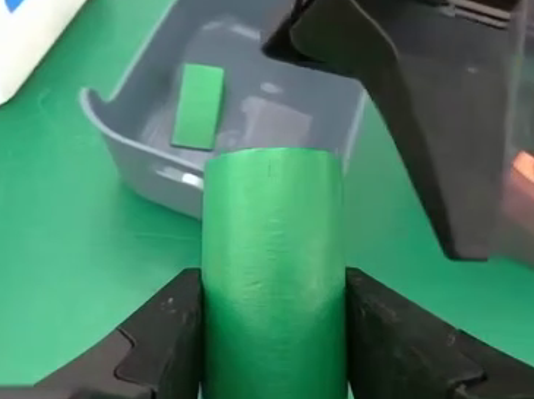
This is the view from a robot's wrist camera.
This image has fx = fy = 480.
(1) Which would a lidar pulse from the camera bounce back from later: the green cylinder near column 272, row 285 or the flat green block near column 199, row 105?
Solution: the flat green block
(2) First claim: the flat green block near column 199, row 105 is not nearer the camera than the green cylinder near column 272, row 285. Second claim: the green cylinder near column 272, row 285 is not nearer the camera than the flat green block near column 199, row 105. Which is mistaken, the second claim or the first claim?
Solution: the second claim
